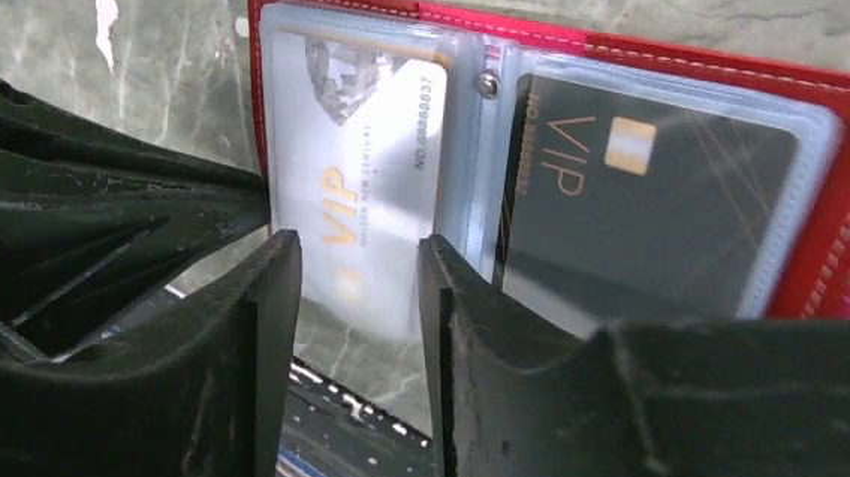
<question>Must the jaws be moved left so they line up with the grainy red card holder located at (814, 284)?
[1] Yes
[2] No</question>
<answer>[2] No</answer>
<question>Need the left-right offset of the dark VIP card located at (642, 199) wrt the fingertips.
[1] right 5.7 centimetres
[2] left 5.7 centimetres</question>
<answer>[1] right 5.7 centimetres</answer>
